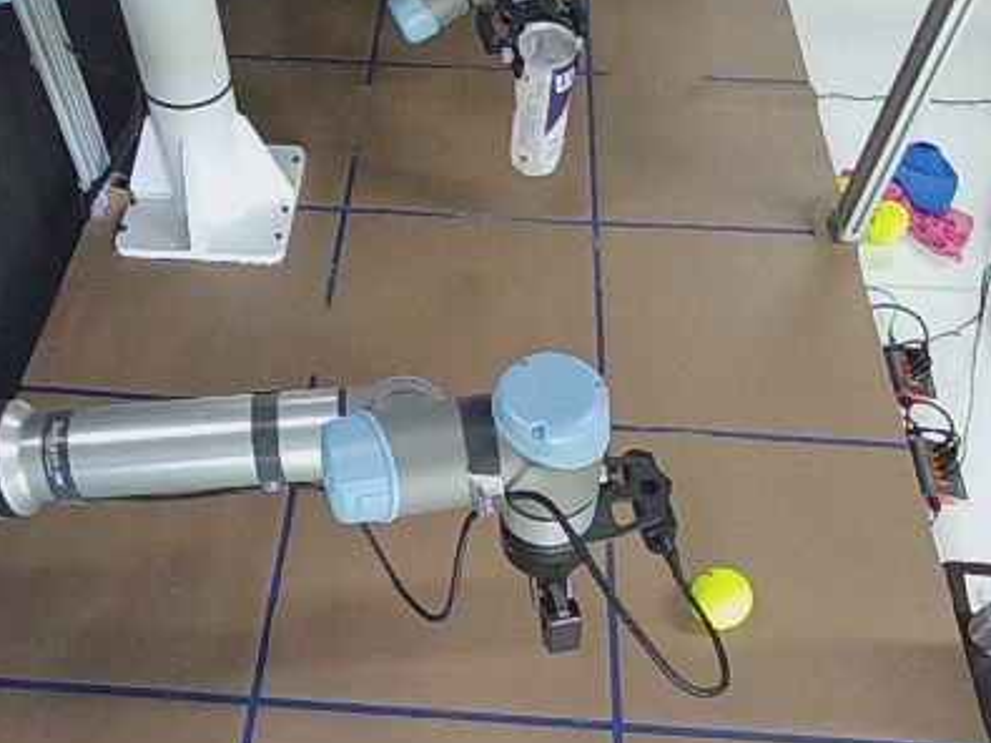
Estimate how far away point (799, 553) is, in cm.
112.8
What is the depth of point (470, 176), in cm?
152.4
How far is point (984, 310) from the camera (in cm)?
149.7
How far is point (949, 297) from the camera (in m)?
1.51
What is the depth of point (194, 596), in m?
1.09
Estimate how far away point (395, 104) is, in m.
1.63
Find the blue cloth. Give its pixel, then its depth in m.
(929, 179), 1.648 m
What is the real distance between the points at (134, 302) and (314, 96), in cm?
54.7
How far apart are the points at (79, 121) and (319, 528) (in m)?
0.71
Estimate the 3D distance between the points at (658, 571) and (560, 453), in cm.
57.2
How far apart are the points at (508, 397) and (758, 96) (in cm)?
131.5
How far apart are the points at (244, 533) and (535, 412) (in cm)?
64.4
